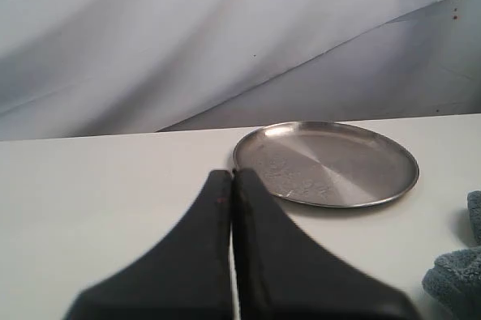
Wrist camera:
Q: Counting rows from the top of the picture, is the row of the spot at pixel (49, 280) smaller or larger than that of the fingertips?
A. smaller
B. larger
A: B.
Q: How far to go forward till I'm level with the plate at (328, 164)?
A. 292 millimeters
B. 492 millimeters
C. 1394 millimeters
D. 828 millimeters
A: A.
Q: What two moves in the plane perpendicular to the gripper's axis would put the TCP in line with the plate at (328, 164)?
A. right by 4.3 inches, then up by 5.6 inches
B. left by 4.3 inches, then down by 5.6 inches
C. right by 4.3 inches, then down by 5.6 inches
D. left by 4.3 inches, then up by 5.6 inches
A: C.
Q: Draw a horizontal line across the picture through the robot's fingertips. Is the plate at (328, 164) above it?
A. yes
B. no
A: A.
